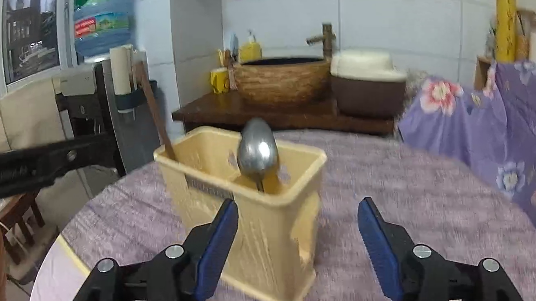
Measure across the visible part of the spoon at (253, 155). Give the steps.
True span ≈ 3.8 cm
Edge pixels: (236, 156), (278, 154)
Span in the image = sqrt((278 - 236)^2 + (156 - 154)^2) = 42 px
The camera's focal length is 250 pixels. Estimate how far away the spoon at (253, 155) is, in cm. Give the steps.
Depth = focal length * true span / span in the image = 250 * 3.8 / 42 = 22.6 cm
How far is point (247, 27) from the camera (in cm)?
114.4
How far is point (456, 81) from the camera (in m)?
1.025
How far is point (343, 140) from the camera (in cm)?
57.9
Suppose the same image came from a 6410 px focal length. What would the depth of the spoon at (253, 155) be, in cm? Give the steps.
Depth = focal length * true span / span in the image = 6410 * 3.8 / 42 = 580.0 cm
